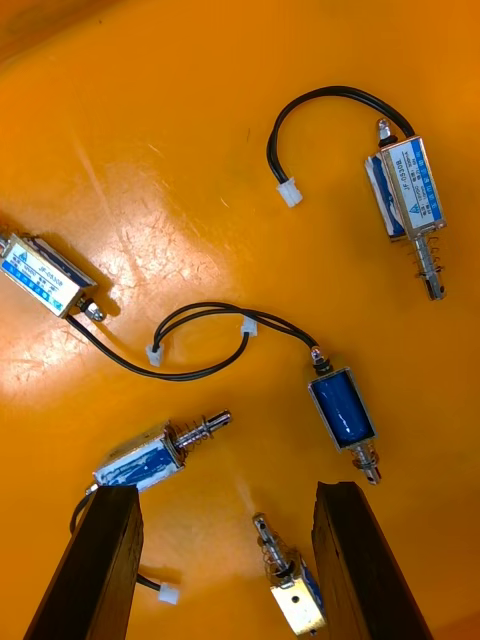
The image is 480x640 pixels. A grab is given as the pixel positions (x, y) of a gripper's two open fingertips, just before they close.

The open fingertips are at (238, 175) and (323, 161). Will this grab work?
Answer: Yes

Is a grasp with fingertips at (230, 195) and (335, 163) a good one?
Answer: Yes

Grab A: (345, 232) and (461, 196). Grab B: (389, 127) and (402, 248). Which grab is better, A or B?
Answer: A

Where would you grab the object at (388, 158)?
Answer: [[355, 243], [458, 207]]

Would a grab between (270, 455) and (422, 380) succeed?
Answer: Yes

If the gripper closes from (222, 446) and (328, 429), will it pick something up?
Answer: No

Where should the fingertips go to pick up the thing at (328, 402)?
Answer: [[296, 437], [391, 394]]

